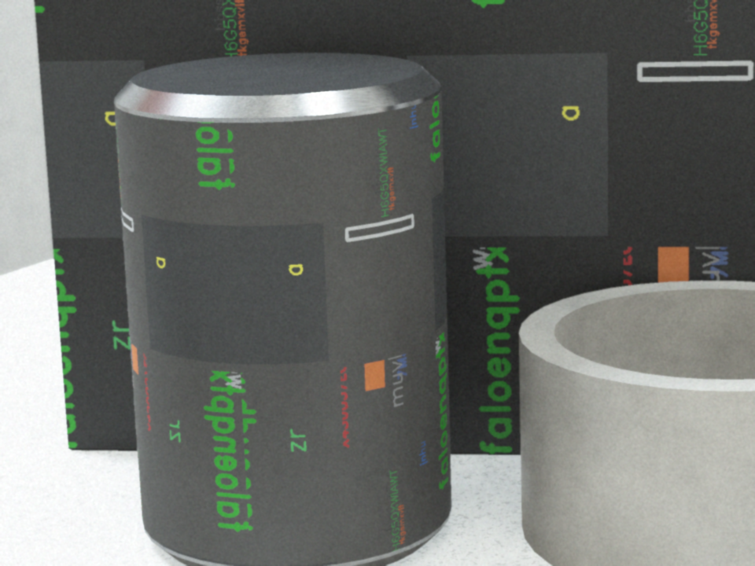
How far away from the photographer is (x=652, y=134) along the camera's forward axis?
1.596ft

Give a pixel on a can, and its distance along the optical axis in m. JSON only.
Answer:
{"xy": [287, 307], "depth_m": 0.416}

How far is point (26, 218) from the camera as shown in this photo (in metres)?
2.890

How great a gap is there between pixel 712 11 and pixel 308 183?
0.413ft

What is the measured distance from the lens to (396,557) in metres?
0.443

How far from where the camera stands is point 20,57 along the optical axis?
283.1 cm

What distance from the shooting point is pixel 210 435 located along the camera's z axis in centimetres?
42.8

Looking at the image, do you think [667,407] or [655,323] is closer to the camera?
[667,407]

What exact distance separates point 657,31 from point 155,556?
177 mm

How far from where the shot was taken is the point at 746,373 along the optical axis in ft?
1.602

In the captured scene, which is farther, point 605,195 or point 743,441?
point 605,195

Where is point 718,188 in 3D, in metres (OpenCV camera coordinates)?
(0.086, -0.024, 0.488)

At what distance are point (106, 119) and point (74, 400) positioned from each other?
7.8 cm

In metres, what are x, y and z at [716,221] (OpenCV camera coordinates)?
(0.085, -0.016, 0.490)

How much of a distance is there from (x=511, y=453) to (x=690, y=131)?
3.81 inches

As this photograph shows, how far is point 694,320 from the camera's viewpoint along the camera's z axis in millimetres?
487

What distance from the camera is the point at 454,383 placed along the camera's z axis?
509 mm

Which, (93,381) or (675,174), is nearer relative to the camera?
(675,174)
